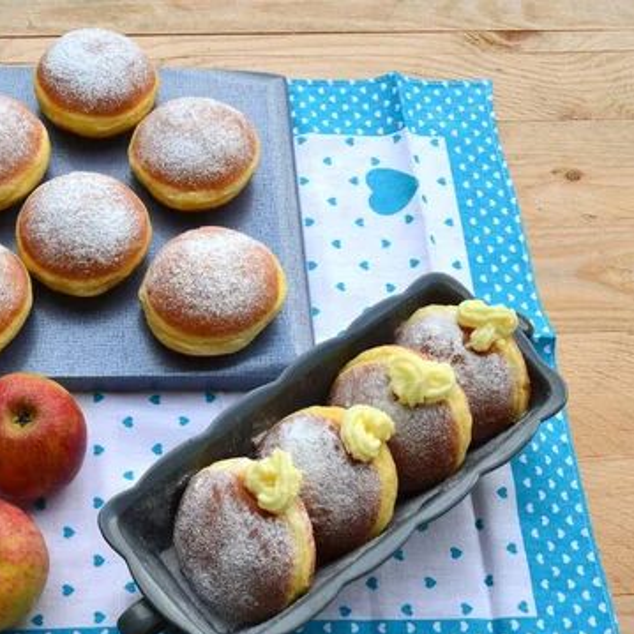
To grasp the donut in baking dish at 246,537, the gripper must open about eight centimetres.
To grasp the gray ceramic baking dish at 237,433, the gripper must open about eleven centimetres.
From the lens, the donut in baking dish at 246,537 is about seventy-four centimetres away.
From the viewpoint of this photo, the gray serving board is eighty-nine centimetres away.
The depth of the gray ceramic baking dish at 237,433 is seventy-nine centimetres.
